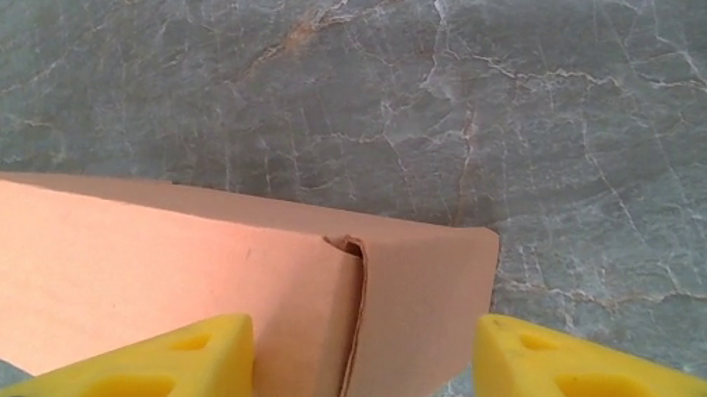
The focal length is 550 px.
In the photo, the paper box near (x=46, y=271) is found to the left of the gripper.
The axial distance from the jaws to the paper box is 0.03m.
